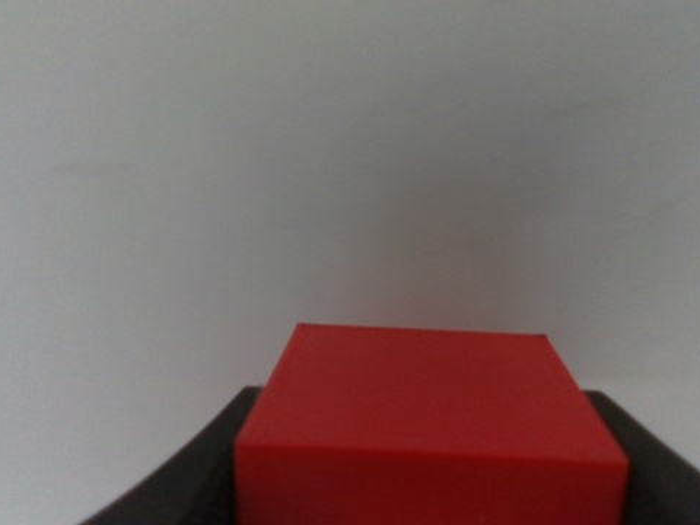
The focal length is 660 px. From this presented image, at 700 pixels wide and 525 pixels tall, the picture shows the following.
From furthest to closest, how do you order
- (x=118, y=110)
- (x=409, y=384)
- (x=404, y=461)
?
(x=118, y=110), (x=409, y=384), (x=404, y=461)

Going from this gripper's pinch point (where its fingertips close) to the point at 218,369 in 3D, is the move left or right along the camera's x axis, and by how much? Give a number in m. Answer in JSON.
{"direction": "left", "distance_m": 0.043}

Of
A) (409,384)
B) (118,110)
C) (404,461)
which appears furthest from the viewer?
(118,110)

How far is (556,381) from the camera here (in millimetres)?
116

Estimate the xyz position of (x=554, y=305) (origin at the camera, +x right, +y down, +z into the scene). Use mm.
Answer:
(49, 10, 155)

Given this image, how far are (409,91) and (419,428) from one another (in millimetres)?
84

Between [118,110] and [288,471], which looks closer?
[288,471]

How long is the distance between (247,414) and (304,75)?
8.0 cm

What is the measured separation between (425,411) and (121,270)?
89 mm

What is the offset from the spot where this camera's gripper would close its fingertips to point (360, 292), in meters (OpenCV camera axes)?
(-0.009, -0.026, 0.037)

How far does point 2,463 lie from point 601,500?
14.0 centimetres

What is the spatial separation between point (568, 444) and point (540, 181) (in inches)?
2.96

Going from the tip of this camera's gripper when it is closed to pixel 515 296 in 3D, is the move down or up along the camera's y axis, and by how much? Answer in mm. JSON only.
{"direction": "up", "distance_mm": 25}

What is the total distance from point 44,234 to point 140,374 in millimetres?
39

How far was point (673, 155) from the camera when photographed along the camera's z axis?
15.0 centimetres

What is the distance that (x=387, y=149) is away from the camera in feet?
0.495

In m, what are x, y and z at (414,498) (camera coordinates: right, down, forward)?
(0.008, 0.031, 0.086)

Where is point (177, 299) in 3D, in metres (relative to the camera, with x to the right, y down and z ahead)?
(-0.041, 0.009, 0.156)

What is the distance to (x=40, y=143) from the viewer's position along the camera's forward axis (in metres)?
0.151

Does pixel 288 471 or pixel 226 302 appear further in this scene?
pixel 226 302

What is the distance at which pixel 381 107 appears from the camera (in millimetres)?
149

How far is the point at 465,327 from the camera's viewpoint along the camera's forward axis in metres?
0.156

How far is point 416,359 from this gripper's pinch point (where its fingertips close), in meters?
0.015

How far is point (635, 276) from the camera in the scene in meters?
0.154

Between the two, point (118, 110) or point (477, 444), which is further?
point (118, 110)

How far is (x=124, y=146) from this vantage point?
15.1cm

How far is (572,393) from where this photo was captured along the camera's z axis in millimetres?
112
